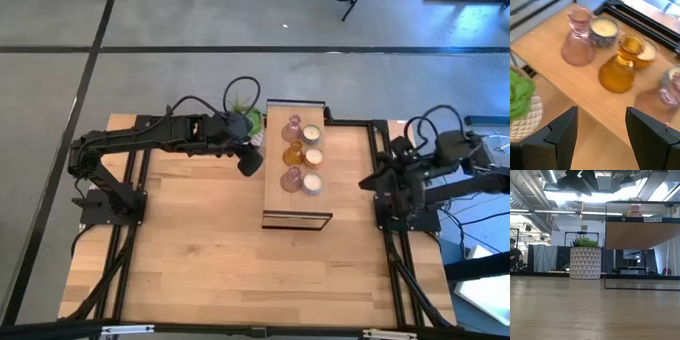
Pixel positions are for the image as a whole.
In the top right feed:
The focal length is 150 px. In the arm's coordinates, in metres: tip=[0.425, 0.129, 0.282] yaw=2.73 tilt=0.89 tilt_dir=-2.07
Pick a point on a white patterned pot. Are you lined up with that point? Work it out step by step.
White patterned pot: pixel (522, 123)
Where the gripper would land if it went straight down: (578, 158)
Offset right in the picture ≈ -0.114 m
Offset up in the picture ≈ 0.048 m
Picture right, in the arm's axes = (cos(yaw), sin(yaw)) = (cos(2.73), sin(2.73)) = (-0.916, 0.400)
Picture up, in the arm's axes = (-sin(yaw), cos(yaw)) = (-0.400, -0.916)
Move = offset right × picture right + offset up × picture up = -0.114 × (-0.916, 0.400) + 0.048 × (-0.400, -0.916) = (0.085, -0.090) m
Goal = tip + move = (0.425, 0.129) + (0.085, -0.090) = (0.510, 0.039) m
Distance to move = √(0.085² + (-0.090)²) = 0.124 m
Lined up (within 0.02 m)? 0.124 ≥ 0.02, so no
